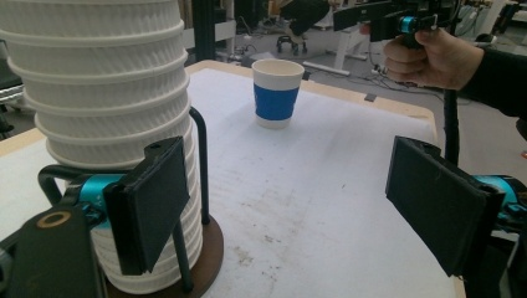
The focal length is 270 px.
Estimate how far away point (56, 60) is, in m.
0.104
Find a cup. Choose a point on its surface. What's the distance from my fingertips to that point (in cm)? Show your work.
Where the fingertips would meet: pixel (286, 166), depth ≈ 11.4 cm
Cup: pixel (271, 113), depth ≈ 41.7 cm
Ahead = object depth - fingertip depth = 41.7 - 11.4 = 30.3 cm
Right of the fingertips ≈ 0.2 cm
Down from the fingertips ≈ -6.2 cm
Straight-line distance = sqrt(ahead^2 + right^2 + down^2) = sqrt(30.3^2 + 0.2^2 + (-6.2)^2) = 30.9 cm
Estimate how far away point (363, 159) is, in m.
0.380
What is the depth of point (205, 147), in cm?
21.1
